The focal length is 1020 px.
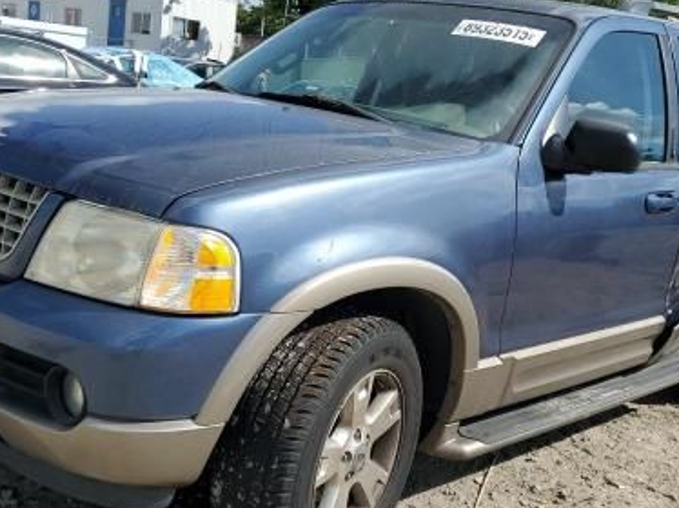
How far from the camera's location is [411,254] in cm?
288

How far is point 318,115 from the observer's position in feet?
11.5

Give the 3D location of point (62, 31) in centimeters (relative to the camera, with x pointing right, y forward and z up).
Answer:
(-507, 1860, 408)

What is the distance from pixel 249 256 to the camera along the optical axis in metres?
2.52

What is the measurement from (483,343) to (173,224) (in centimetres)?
120

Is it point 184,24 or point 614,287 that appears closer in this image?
point 614,287

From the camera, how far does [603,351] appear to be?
3.87 meters

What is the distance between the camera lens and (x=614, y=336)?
387 centimetres

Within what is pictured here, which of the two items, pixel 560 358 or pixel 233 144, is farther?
pixel 560 358

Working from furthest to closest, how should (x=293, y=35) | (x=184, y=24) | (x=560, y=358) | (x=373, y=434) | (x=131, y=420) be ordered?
(x=184, y=24)
(x=293, y=35)
(x=560, y=358)
(x=373, y=434)
(x=131, y=420)

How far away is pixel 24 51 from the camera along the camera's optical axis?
356 inches

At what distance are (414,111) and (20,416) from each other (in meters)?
1.75

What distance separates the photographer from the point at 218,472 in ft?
8.90

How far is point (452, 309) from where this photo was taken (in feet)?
9.99

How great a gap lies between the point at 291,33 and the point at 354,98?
0.78m

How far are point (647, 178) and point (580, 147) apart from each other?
0.70 metres

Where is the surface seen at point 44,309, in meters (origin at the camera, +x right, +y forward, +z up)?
(-0.73, 2.50, -0.14)

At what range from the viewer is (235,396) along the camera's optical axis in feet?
8.42

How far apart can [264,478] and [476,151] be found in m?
1.25

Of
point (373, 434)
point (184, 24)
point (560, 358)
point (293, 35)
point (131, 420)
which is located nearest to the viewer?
point (131, 420)

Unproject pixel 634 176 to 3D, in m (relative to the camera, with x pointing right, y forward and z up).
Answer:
(1.09, 3.78, 0.29)

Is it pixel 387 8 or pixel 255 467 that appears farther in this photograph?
pixel 387 8

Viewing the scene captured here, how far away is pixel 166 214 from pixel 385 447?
1.06 m
